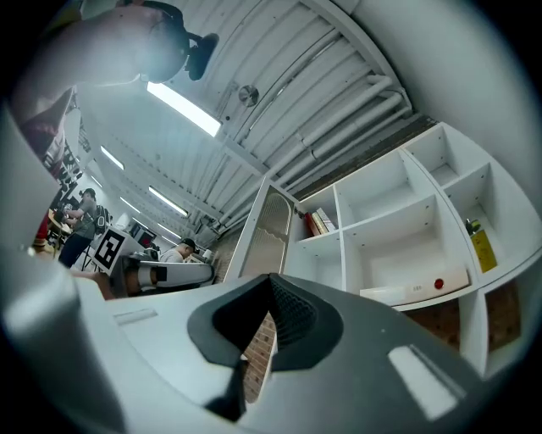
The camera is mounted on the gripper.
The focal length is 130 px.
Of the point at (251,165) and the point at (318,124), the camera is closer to the point at (318,124).
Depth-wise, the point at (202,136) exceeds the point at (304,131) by 0.3 m.
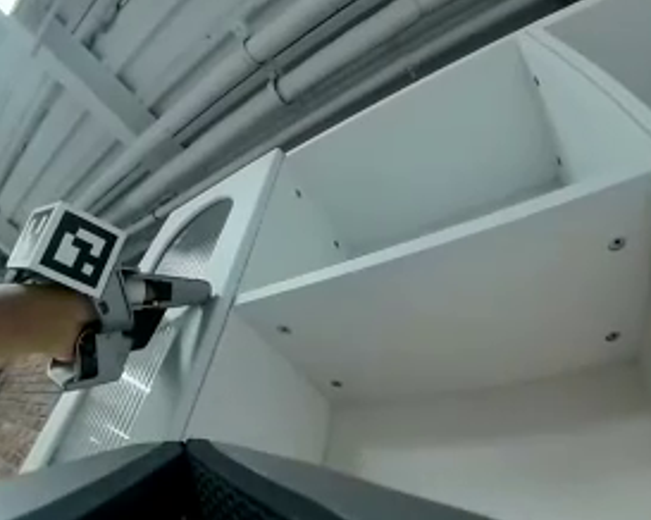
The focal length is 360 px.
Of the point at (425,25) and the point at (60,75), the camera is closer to the point at (425,25).
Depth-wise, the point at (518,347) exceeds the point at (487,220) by 0.1 m.
